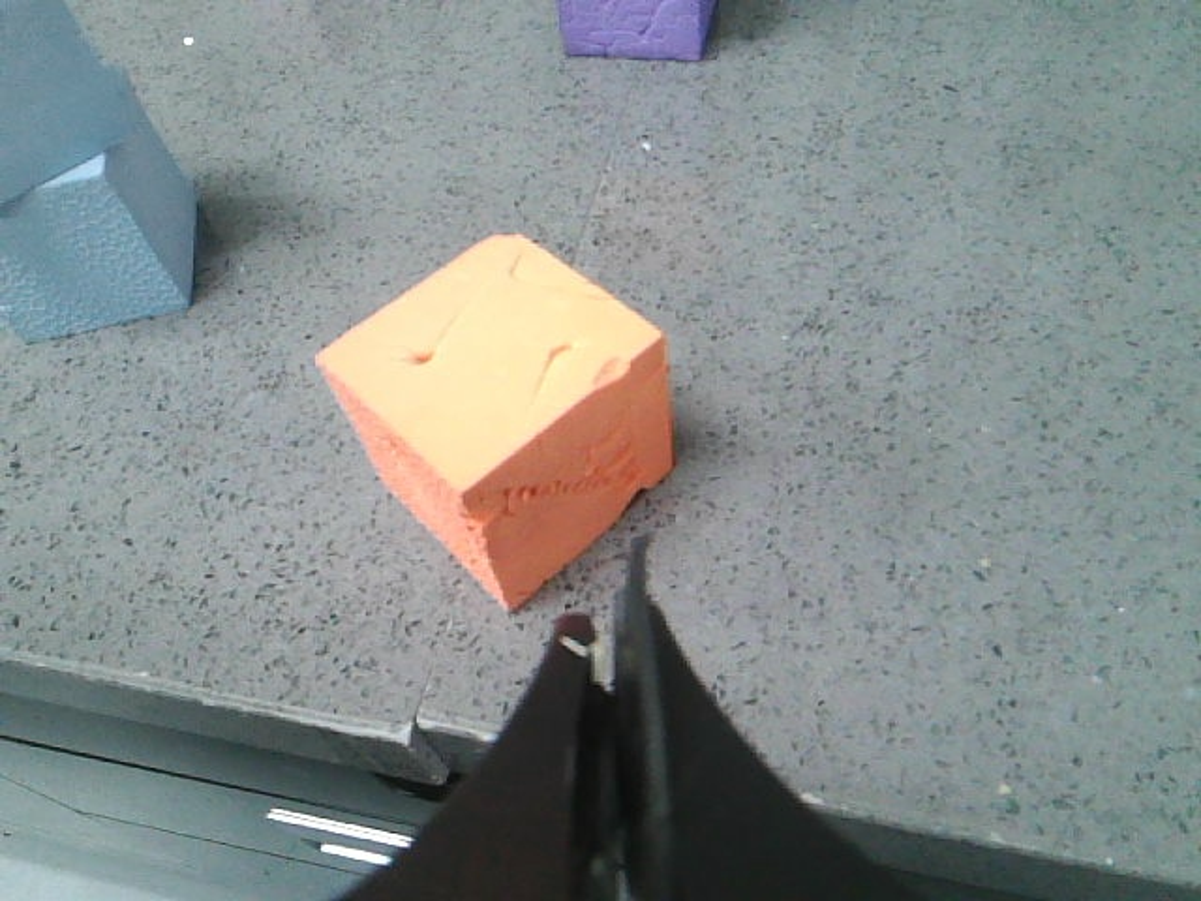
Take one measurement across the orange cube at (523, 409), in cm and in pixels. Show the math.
True size ≈ 8.0 cm
Edge pixels: (413, 288), (618, 513)
Size in the image = sqrt((618 - 413)^2 + (513 - 288)^2) = 304 px
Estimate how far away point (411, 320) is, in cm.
22.9
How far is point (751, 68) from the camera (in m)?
0.38
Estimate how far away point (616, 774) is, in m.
0.10
